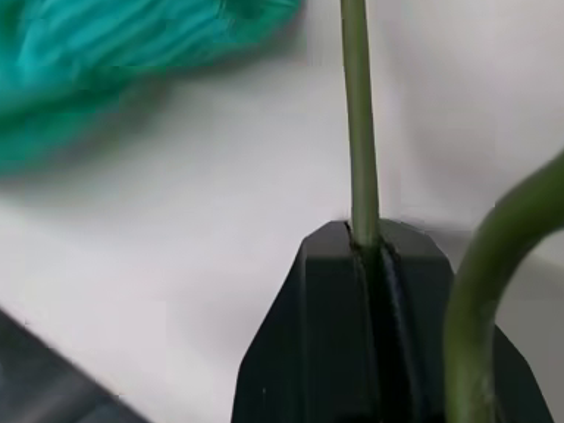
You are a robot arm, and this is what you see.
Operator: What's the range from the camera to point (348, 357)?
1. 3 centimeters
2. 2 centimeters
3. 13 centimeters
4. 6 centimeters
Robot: 4. 6 centimeters
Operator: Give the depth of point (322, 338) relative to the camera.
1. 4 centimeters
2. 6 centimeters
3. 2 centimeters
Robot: 2. 6 centimeters
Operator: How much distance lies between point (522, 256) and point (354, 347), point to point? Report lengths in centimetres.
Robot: 2 centimeters
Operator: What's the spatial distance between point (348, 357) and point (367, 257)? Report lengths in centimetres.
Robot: 2 centimeters
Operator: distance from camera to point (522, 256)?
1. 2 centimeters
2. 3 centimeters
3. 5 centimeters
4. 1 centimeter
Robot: 3. 5 centimeters
